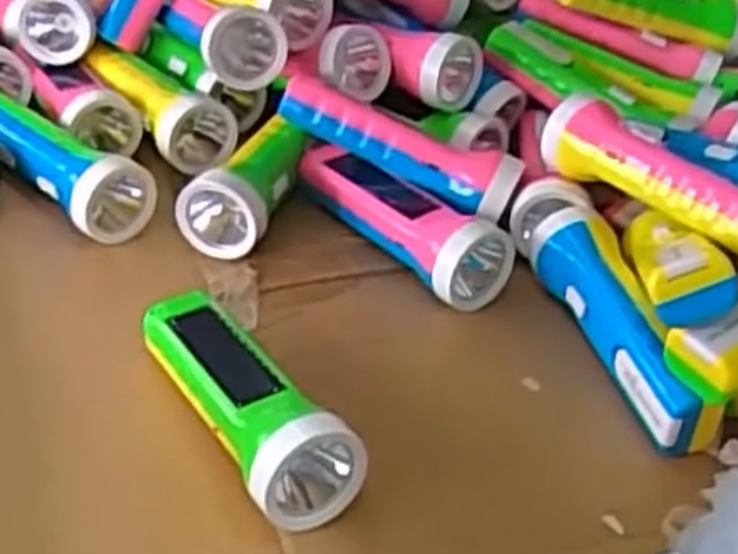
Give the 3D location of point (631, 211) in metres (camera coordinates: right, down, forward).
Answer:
(0.166, -0.041, 0.670)

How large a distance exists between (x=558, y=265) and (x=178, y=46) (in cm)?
35.6

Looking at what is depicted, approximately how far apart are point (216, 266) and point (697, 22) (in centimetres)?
42.2

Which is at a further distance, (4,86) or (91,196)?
(4,86)

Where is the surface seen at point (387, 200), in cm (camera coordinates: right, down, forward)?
(1.2, -5.0, 69.5)

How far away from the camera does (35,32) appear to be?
0.810m

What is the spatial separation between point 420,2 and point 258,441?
1.351ft

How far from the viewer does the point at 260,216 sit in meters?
0.656

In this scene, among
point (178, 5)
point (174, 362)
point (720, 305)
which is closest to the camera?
point (720, 305)

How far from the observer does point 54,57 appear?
81.0cm

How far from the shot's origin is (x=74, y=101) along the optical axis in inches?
30.11

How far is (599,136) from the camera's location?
0.663 metres

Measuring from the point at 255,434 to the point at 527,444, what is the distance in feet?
0.495

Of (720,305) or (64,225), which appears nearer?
(720,305)

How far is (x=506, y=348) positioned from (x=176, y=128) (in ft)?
0.949

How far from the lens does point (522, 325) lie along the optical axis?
0.624m

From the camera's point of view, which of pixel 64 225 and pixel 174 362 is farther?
pixel 64 225

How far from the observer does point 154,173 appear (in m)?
0.709

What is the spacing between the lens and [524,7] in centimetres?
82.0

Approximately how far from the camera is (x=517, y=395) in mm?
585

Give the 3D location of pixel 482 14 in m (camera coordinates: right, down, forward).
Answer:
(0.088, -0.204, 0.822)

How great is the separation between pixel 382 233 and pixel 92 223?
18.3 cm

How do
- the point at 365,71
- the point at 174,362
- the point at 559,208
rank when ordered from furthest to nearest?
the point at 365,71
the point at 559,208
the point at 174,362
